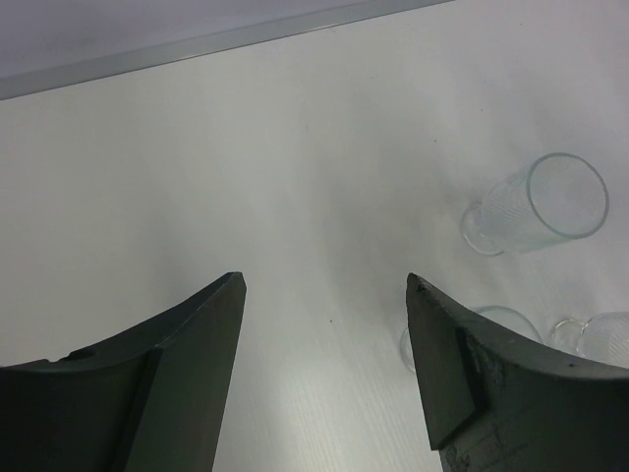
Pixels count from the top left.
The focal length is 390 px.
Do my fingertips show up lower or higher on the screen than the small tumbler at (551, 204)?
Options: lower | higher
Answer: lower
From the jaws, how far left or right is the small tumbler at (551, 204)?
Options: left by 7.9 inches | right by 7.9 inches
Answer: right by 7.9 inches
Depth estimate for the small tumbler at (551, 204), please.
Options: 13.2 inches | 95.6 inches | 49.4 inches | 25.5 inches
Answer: 13.2 inches
